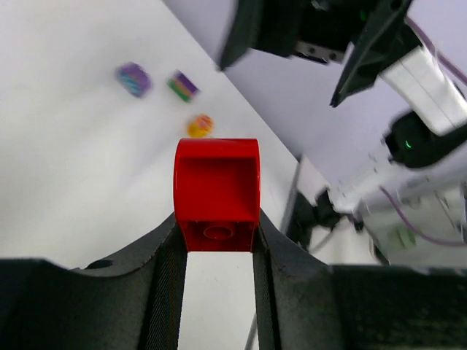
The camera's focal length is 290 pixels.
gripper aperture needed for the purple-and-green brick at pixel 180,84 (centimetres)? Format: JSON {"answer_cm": 4}
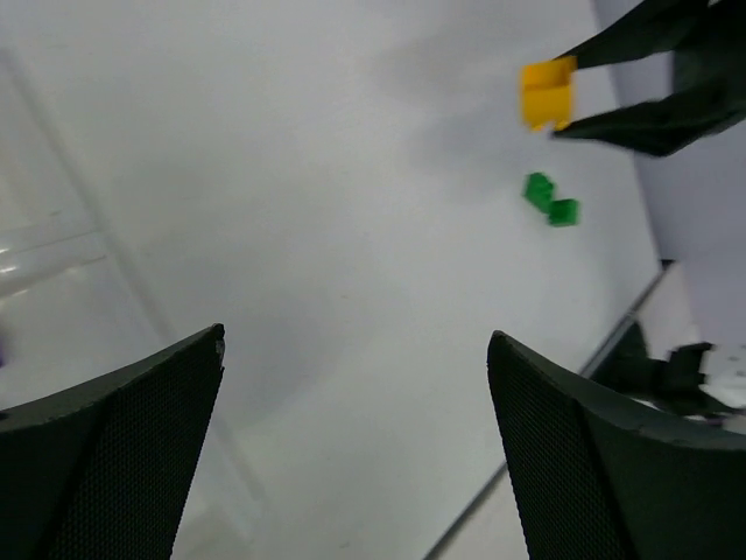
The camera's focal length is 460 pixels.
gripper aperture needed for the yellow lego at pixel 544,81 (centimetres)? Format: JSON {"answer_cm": 3}
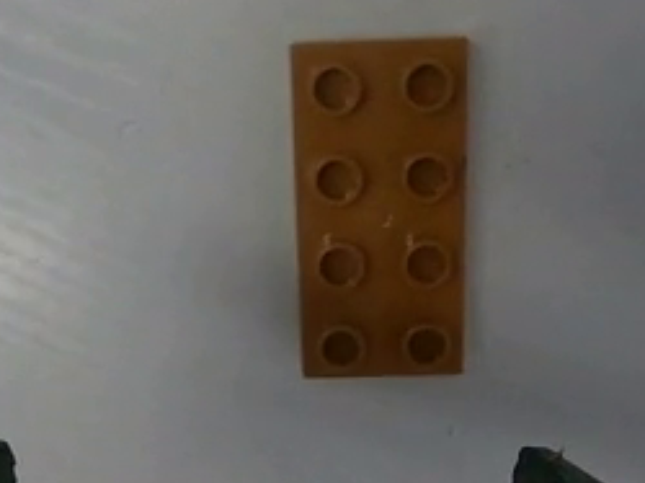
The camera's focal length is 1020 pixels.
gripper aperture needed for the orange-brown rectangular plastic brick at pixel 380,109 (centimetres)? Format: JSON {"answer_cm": 3}
